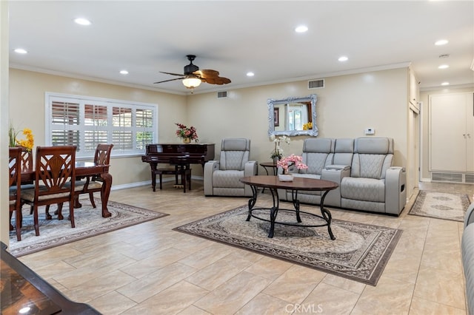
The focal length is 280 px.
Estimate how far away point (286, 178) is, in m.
3.570
